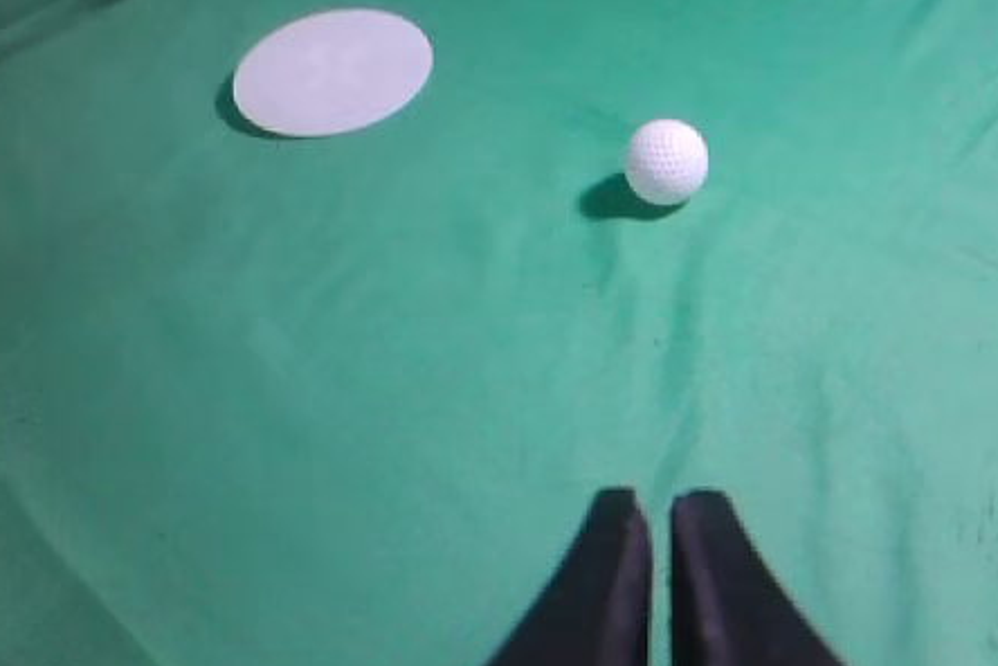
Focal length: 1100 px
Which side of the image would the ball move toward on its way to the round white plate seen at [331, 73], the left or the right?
left
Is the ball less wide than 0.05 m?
Yes.
